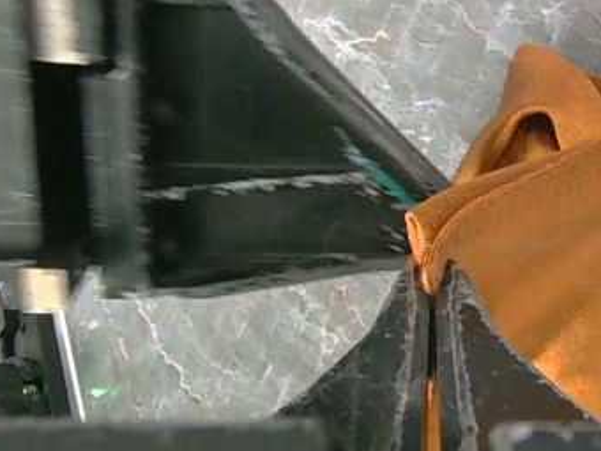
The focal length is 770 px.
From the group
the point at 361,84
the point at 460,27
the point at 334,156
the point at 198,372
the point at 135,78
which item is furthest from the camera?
the point at 198,372

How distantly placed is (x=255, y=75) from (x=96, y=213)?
4.2 centimetres

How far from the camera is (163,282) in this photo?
0.556 feet

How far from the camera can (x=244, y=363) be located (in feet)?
1.100

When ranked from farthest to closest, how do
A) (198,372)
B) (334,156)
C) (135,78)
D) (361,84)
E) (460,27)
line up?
(198,372) → (361,84) → (460,27) → (334,156) → (135,78)

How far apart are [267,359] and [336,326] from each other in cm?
4.2

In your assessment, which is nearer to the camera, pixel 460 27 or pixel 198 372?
pixel 460 27

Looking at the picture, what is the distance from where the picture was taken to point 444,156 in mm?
266

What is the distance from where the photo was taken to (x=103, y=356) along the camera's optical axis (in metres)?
0.434

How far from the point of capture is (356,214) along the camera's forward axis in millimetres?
176

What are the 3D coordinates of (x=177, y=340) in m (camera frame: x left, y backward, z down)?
(0.056, -0.380, 0.054)

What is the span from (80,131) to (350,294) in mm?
157

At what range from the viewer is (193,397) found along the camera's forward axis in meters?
0.360

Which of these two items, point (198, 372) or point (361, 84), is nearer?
point (361, 84)

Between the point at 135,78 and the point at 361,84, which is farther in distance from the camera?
the point at 361,84

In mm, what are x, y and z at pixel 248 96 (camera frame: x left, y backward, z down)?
(10, -162, -27)

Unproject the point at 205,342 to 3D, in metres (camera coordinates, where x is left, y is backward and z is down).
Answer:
(0.040, -0.360, 0.052)

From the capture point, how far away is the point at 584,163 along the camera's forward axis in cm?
15.8

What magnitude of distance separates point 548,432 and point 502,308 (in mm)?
135

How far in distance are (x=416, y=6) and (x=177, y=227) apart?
165 millimetres

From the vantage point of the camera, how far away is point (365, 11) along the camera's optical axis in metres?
0.315

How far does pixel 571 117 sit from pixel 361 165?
55mm

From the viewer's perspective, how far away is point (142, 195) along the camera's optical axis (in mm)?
158
